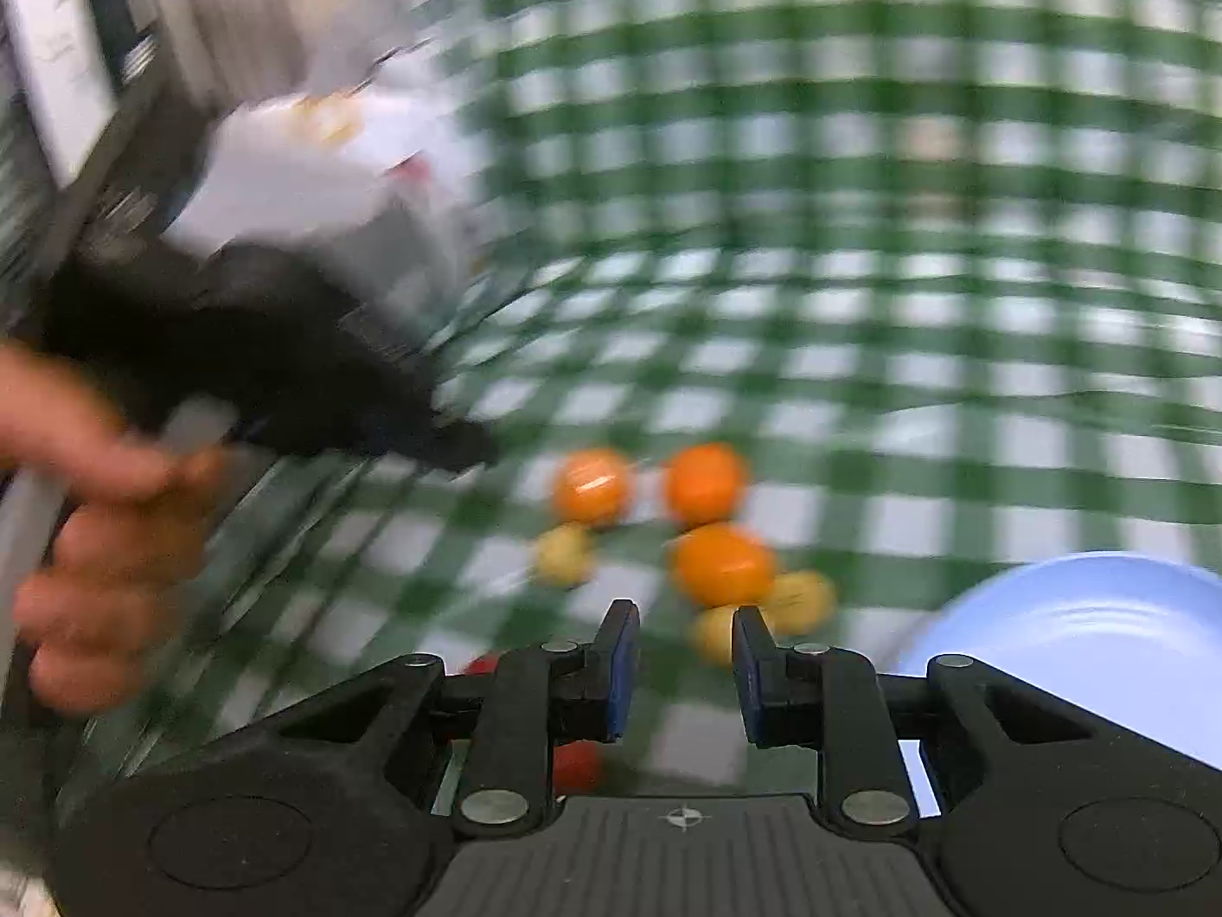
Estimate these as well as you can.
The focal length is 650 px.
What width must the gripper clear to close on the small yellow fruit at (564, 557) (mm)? 27 mm.
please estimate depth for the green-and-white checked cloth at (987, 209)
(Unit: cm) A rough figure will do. 41 cm.
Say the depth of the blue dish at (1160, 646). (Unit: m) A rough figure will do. 0.19 m.
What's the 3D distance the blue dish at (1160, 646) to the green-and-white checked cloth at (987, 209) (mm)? 343 mm.
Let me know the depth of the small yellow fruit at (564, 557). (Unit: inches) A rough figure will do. 11 in.
